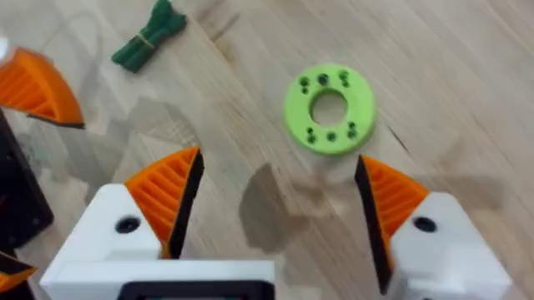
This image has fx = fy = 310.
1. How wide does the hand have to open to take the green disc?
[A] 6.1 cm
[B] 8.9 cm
B
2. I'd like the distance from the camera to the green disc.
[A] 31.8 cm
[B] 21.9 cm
A
